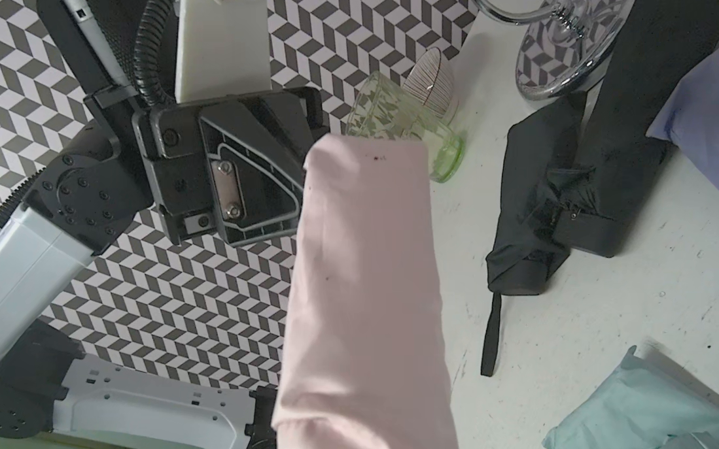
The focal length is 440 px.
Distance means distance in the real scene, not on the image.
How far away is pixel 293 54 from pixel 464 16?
0.270m

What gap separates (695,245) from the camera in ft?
0.938

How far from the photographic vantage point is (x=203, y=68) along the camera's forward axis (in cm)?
22.0

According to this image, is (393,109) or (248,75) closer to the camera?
(248,75)

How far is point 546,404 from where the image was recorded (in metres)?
0.318

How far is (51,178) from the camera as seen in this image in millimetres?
291

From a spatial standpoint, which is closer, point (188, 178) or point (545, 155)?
point (188, 178)

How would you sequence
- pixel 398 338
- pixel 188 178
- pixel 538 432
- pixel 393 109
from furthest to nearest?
pixel 393 109 → pixel 538 432 → pixel 188 178 → pixel 398 338

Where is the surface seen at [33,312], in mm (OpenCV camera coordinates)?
(-258, 65, 323)

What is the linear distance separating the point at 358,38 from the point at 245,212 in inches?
21.19

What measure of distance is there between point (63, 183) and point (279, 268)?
466mm

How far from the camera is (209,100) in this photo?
0.225 metres

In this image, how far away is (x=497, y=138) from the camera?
1.701ft

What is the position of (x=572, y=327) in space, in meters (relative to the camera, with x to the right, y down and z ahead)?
(0.157, 0.073, 0.330)

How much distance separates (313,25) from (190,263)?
0.382m

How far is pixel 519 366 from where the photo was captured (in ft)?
1.159

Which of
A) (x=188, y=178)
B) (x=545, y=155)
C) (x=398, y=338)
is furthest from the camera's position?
(x=545, y=155)

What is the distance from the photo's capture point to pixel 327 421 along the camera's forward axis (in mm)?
85

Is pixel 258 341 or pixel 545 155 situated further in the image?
pixel 258 341

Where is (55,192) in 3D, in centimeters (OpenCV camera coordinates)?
(-20.7, -1.9, 29.2)

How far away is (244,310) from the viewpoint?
0.747m

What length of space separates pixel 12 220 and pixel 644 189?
0.438 meters

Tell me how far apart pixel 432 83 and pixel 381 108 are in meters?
0.118
